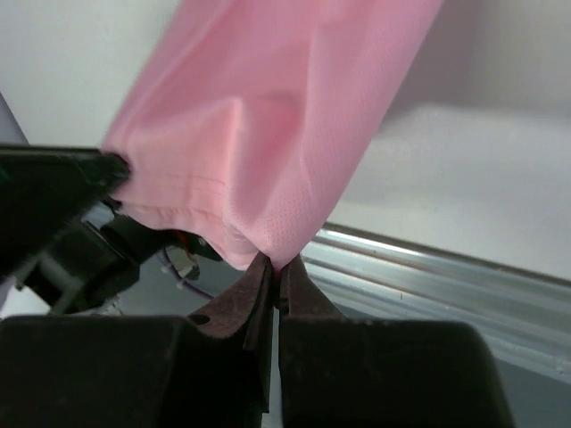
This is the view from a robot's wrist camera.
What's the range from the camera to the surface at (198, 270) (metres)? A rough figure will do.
Approximately 0.47 metres.

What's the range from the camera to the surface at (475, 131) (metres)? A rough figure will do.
Approximately 0.21 metres.

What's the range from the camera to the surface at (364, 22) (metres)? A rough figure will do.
Approximately 0.14 metres.

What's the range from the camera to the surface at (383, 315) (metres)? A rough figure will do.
Approximately 0.33 metres.

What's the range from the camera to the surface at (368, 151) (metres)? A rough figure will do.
Approximately 0.25 metres.

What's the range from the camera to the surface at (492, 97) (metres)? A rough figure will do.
Approximately 0.19 metres.

